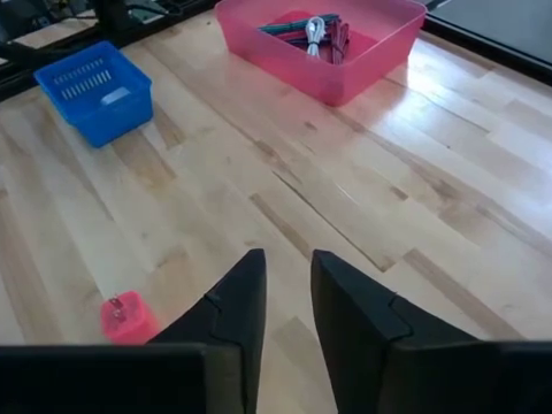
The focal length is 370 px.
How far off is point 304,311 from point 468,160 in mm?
256

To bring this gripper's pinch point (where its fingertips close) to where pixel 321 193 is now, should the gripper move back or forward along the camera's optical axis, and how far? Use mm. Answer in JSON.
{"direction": "forward", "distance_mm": 302}

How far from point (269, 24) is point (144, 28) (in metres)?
0.215

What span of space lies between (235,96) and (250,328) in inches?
19.41

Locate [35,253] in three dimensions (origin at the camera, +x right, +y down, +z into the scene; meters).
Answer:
(-0.258, 0.050, 0.386)

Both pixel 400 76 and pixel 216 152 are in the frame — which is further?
pixel 400 76

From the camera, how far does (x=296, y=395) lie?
29.5 centimetres

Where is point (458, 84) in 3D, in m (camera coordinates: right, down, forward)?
(0.241, -0.163, 0.505)

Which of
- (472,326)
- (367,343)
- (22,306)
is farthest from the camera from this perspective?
(22,306)

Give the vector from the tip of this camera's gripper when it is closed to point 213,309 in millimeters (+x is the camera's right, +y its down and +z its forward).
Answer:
(-17, 1, -41)

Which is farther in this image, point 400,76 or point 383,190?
point 400,76

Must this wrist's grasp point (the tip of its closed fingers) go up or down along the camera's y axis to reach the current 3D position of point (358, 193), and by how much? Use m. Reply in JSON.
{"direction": "up", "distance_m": 0.032}

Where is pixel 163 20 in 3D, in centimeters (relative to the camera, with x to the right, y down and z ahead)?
(-19.6, -32.6, 64.0)

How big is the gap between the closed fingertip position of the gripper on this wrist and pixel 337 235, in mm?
276

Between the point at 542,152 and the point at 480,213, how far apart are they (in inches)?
4.76

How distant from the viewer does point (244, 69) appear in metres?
0.559

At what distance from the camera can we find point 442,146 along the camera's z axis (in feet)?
1.447

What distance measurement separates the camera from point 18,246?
15.47 inches

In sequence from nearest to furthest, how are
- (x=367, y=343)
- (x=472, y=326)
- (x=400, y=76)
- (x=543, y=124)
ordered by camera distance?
(x=367, y=343), (x=472, y=326), (x=543, y=124), (x=400, y=76)

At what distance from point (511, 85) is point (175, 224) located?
1.516ft

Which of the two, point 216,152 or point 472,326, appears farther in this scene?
point 216,152

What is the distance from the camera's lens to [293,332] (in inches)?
12.74

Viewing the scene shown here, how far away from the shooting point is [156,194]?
1.394 ft

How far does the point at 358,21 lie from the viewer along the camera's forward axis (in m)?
0.587

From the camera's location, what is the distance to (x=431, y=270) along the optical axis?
0.351 metres

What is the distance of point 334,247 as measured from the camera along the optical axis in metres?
0.371

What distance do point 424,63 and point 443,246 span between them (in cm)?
30.0
